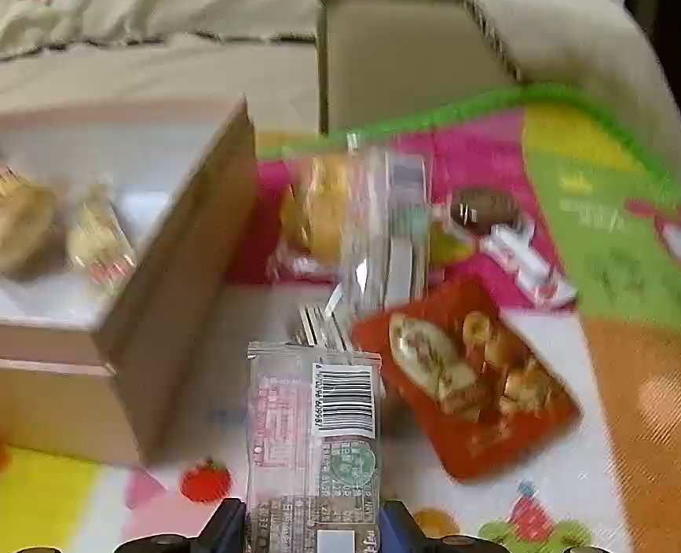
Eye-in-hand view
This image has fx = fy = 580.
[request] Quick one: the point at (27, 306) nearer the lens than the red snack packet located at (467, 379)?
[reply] nope
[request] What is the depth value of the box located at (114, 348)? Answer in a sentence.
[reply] I'd estimate 0.170 m.
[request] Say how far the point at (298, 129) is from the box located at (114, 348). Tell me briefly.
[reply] Approximately 0.498 m.
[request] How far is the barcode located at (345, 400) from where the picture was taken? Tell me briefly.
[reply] 0.140 m from the camera.
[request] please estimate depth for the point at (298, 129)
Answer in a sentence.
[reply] It's roughly 0.632 m from the lens.
